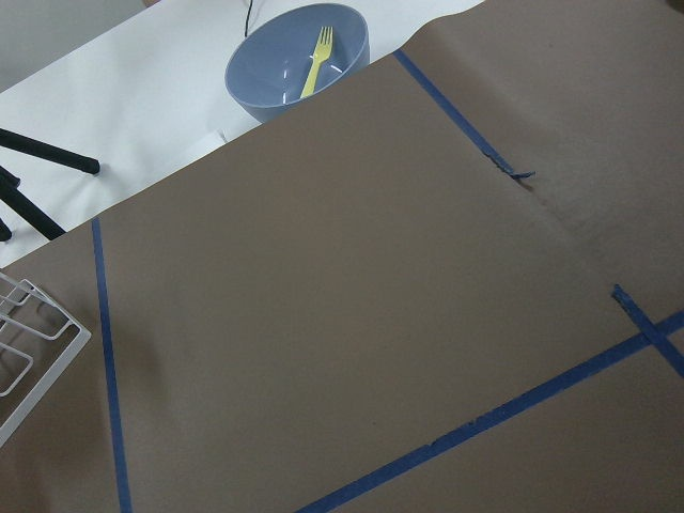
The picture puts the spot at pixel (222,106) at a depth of 0.778 m.
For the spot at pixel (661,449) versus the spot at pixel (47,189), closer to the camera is the spot at pixel (661,449).
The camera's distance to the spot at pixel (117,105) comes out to 0.881 m.
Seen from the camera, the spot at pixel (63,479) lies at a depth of 0.415 m.
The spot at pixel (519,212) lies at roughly 0.407 m from the camera.
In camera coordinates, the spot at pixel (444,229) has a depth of 0.421 m.
